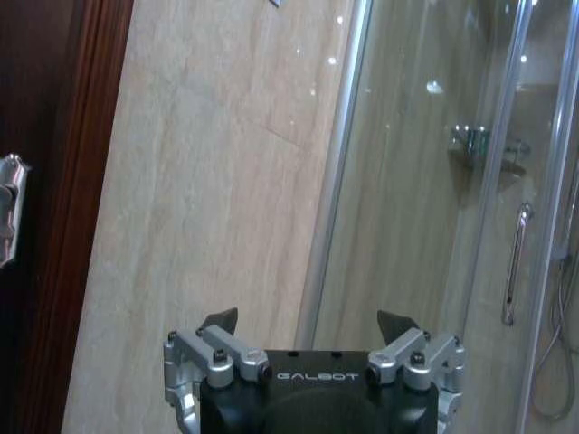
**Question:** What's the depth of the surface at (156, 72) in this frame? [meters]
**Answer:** 0.541 m.

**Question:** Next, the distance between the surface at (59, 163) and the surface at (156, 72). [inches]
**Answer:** 7.7 in.

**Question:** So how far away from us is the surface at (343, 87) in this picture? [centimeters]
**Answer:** 82.5 cm.

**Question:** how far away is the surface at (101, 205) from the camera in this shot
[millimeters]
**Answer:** 506 mm.

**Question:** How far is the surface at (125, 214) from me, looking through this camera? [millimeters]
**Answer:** 529 mm.

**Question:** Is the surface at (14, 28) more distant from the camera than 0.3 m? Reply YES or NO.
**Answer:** YES.

